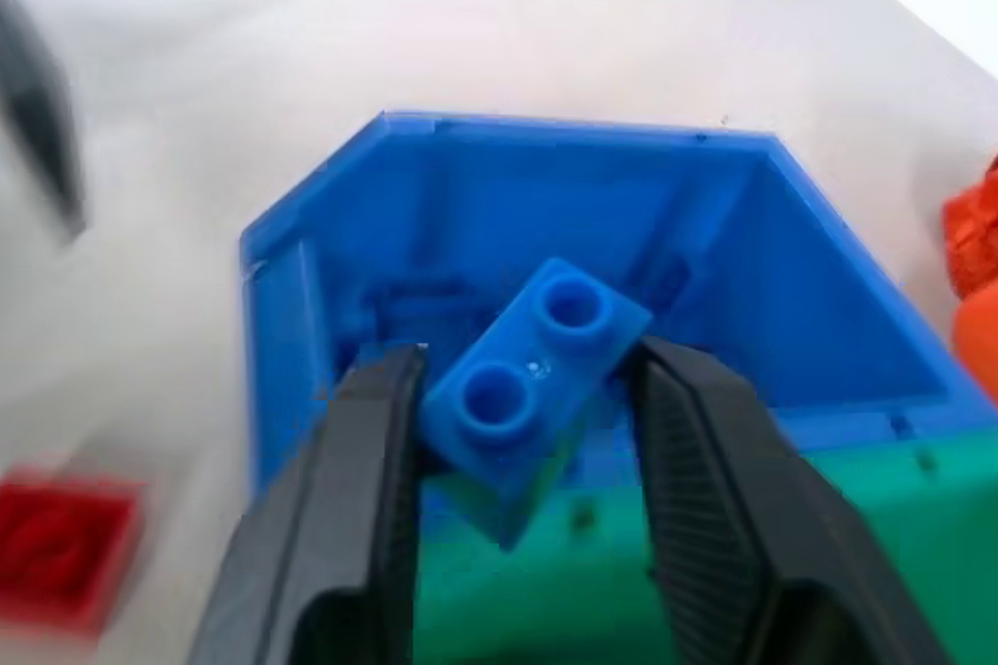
the blue brick at 508,403 grip opening: 1.6 cm
the small red studded plastic brick at 43,556 vs the blue brick at 508,403 farther: The small red studded plastic brick
the blue brick at 508,403 actual length: 3.1 cm
